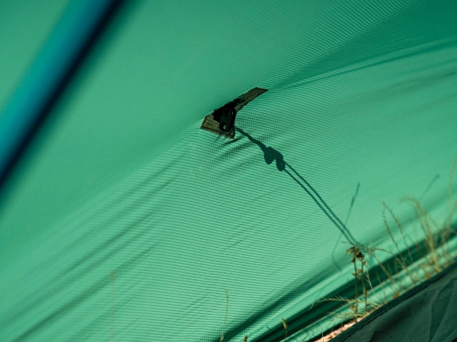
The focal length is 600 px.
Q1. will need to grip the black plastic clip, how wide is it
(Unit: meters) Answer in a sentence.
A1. In reality, the black plastic clip is 0.033 meters wide.

